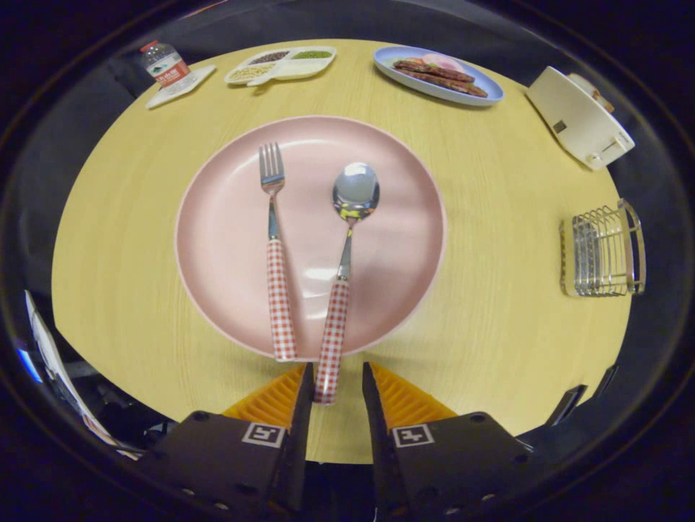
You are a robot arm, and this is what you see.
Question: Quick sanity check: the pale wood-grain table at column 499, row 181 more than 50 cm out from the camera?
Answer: no

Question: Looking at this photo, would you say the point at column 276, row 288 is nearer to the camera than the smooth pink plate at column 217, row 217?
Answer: yes

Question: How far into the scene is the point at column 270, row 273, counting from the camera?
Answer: roughly 14.4 cm

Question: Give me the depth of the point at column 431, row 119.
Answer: roughly 20.9 cm

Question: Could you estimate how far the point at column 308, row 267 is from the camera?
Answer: roughly 16.8 cm

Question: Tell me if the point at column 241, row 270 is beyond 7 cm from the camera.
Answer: yes

